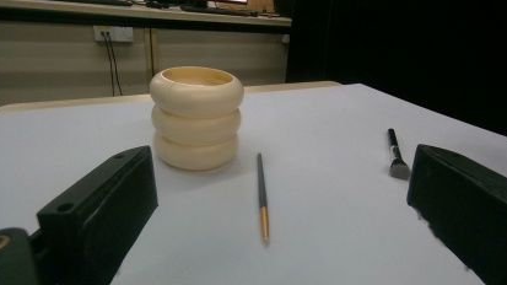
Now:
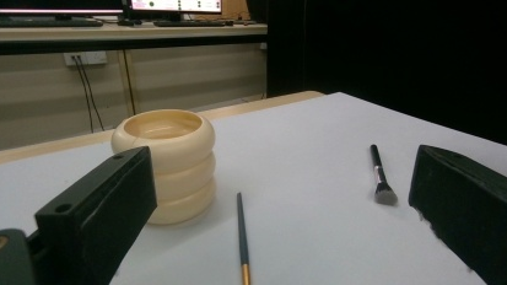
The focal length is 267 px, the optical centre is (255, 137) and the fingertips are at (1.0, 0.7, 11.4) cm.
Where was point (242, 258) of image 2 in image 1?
[261, 202]
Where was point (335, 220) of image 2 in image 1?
[350, 185]
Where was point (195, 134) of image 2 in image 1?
[227, 86]
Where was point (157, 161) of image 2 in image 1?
[190, 105]
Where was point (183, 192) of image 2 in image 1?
[208, 140]
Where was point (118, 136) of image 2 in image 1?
[155, 83]
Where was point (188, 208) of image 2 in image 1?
[211, 157]
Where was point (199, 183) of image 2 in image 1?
[224, 136]
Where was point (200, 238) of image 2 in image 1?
[221, 185]
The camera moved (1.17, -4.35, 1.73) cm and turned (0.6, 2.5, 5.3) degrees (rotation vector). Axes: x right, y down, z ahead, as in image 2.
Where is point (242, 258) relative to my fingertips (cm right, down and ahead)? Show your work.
Same point in image 1: (261, 202)
Lens distortion: small
With the camera's turn undone = (261, 202) rotated by (-0.6, -2.5, -5.3) degrees = (255, 205)
Shift in y = 205 − 258 = -53 px
Pixels from centre = 205 − 137 = 68 px
Depth = (focal length × move down − pixels from centre × move ahead) ÷ shift = (267 × (-4.35) − 68 × 1.73) ÷ (-53) = (-1161.45 − 117.64) ÷ (-53) = -1279.09 ÷ (-53) = 24.1 cm
Right of the camera = (x − centre x) × depth ÷ focal length = (242 − 255) × 24.1 ÷ 267 = -1.2 cm
Down from the camera = (y − centre y) × depth ÷ focal length = (258 − 137) × 24.1 ÷ 267 = 10.9 cm
From the fingertips = (right, down, depth) − fingertips = (-1.2, 10.9, 24.1) − (1.0, 0.7, 11.4) = (-2.2, 10.2, 12.7) cm
Between the fingers? no
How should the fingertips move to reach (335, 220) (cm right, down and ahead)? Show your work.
Same point in image 1: (350, 185)
Lens distortion: small
With the camera's turn undone = (350, 185) rotated by (-0.6, -2.5, -5.3) degrees = (341, 179)
Shift in y = 179 − 220 = -41 px
Pixels from centre = 179 − 137 = 42 px
Depth = (focal length × move down − pixels from centre × move ahead) ÷ shift = (267 × (-4.35) − 42 × 1.73) ÷ (-41) = (-1161.45 − 72.66) ÷ (-41) = -1234.11 ÷ (-41) = 30.1 cm
Right of the camera = (x − centre x) × depth ÷ focal length = (335 − 255) × 30.1 ÷ 267 = 9.0 cm
Down from the camera = (y − centre y) × depth ÷ focal length = (220 − 137) × 30.1 ÷ 267 = 9.4 cm
From the fingertips = (right, down, depth) − fingertips = (9.0, 9.4, 30.1) − (1.0, 0.7, 11.4) = (8.0, 8.7, 18.7) cm
Between the fingers? no
